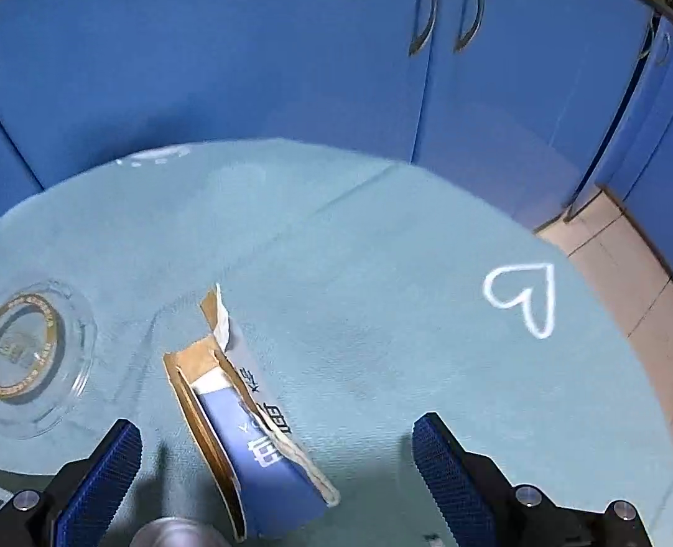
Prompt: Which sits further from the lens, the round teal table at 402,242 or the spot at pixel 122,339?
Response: round teal table at 402,242

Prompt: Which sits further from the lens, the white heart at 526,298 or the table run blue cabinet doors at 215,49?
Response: table run blue cabinet doors

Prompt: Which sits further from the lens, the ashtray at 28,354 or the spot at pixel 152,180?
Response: spot at pixel 152,180

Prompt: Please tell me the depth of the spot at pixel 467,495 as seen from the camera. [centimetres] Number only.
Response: 8

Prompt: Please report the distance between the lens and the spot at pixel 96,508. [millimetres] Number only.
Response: 66

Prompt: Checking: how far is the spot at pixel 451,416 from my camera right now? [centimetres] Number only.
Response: 14

